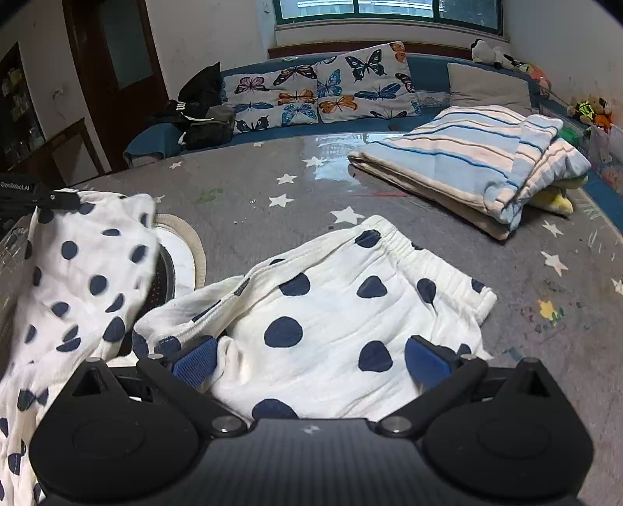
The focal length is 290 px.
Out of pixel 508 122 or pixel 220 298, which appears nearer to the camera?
pixel 220 298

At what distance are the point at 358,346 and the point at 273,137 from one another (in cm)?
136.6

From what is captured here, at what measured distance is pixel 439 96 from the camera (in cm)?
142.2

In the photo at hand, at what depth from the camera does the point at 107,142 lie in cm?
194.2

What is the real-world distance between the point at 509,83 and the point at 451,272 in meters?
1.914

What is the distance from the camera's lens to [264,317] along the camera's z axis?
158 millimetres

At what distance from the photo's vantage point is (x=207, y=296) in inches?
6.17

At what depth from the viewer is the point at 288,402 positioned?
0.121 m

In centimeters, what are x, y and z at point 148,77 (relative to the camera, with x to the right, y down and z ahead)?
(-128.4, -152.6, 164.1)

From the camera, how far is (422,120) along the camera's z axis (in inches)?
53.38

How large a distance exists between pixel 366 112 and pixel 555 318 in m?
1.546

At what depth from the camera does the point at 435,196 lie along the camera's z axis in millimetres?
240

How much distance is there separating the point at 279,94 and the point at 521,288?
165.6cm

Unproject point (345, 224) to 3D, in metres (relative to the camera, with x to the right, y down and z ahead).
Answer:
(0.029, -0.039, 0.243)

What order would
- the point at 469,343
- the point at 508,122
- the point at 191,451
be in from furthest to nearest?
the point at 508,122, the point at 469,343, the point at 191,451

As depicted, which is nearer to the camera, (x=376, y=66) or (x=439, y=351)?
(x=439, y=351)

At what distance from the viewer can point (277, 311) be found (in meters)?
0.160

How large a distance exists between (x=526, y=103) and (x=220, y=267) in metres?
2.028

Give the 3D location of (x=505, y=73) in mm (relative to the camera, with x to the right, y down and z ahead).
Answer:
(1222, -1235, 1188)

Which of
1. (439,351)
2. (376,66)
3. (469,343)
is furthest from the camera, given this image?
(376,66)

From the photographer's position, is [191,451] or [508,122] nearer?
[191,451]

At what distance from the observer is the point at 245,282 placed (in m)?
0.163

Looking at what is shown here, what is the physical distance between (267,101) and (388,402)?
5.570 feet
